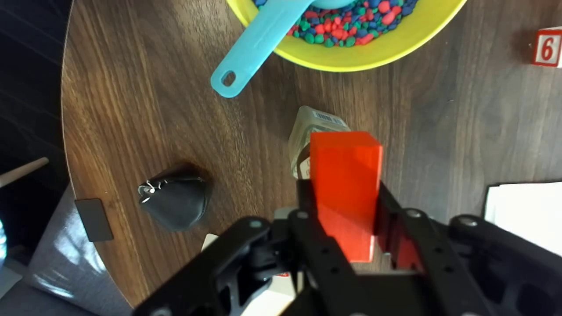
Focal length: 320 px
the turquoise scoop at x=258, y=47 to the yellow bowl at x=334, y=59 straight line = 0.056 meters
point x=429, y=147 range from camera = 0.320 meters
the yellow bowl at x=334, y=59 depth estimate = 0.225 meters
point x=517, y=195 distance from lens = 0.338 meters
depth margin point x=243, y=172 over the turquoise scoop at x=258, y=47 = 0.124 meters
point x=401, y=181 observed depth = 0.333 meters
line length point x=429, y=147 to point x=454, y=38 = 0.102 meters
point x=357, y=214 depth estimate = 0.151 meters
